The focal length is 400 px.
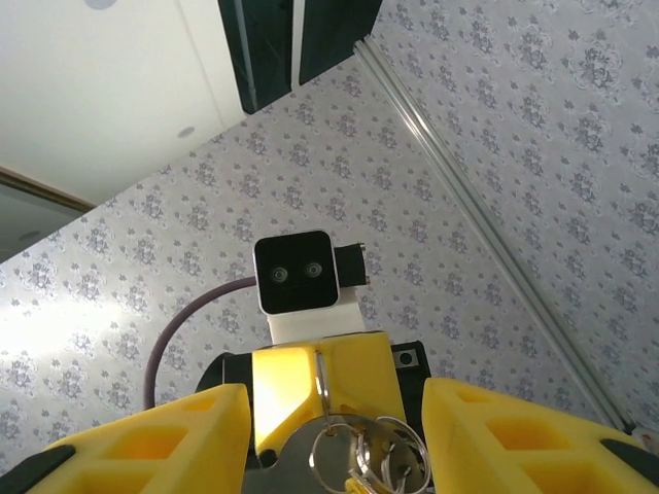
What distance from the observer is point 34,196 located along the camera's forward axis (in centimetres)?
249.0

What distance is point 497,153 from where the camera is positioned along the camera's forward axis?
0.691 metres

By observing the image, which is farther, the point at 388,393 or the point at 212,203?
the point at 212,203

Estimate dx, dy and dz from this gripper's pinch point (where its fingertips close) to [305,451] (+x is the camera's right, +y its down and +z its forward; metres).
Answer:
(-0.009, 0.029, 0.033)

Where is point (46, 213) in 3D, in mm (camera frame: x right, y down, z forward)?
(-1942, -232, 2722)

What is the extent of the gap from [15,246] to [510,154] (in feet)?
11.068

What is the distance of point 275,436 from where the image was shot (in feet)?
0.410

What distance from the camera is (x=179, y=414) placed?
0.076 m

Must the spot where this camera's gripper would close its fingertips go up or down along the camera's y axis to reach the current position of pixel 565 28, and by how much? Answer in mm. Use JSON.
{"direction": "up", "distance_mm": 289}

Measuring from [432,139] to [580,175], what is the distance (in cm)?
31.6

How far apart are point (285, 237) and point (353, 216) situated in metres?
0.602

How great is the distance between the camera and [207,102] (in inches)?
113.23

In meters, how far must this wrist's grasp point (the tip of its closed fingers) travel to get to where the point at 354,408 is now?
0.031

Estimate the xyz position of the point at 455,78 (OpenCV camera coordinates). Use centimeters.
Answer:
(20.9, -28.3, 67.0)

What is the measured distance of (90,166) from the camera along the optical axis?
2641 millimetres

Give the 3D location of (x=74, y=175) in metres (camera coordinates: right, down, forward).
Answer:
(-1.690, -0.475, 2.629)

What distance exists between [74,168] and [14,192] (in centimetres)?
35.3

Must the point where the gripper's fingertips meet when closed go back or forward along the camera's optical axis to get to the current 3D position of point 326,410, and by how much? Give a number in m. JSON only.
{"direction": "forward", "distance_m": 0.027}

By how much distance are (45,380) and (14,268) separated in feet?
0.687

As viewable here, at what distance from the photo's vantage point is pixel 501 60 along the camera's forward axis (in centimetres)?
56.6

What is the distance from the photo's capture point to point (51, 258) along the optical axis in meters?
0.728

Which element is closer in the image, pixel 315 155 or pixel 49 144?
pixel 315 155

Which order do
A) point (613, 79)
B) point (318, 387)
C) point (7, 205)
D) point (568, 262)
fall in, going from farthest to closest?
point (7, 205) → point (568, 262) → point (613, 79) → point (318, 387)

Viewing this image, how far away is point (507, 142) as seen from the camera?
654mm

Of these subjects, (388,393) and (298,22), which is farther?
(298,22)

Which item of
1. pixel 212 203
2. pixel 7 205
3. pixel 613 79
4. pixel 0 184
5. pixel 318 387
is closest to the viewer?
pixel 318 387

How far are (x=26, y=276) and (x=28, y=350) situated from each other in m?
0.132
